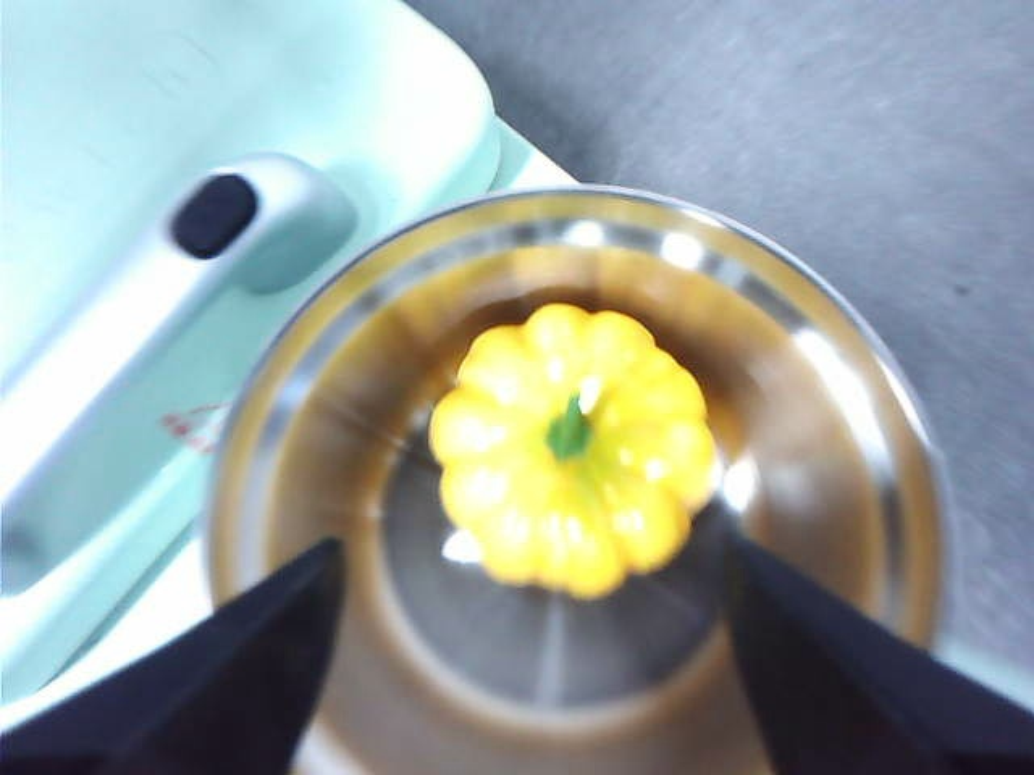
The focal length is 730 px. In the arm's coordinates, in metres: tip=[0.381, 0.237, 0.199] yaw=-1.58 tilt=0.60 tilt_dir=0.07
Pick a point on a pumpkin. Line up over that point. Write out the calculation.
Pumpkin: at (575, 446)
Spot straight below the gripper: (544, 558)
Error right in the image ≈ 0.008 m
Error up in the image ≈ 0.027 m
Image right, in the arm's axes = (cos(yaw), sin(yaw)) = (cos(-1.58), sin(-1.58)) = (-0.009, -1.000)
Image up, in the arm's axes = (-sin(yaw), cos(yaw)) = (1.000, -0.009)
Move = error right · image right + error up · image up = 0.008 · (-0.009, -1.000) + 0.027 · (1.000, -0.009) = (0.027, -0.008) m
New position = tip + move = (0.381, 0.237) + (0.027, -0.008) = (0.408, 0.229) m
Length of the move = √(0.027² + (-0.008)²) = 0.028 m
Lined up before the move (within 0.02 m)? 0.028 ≥ 0.02, so no
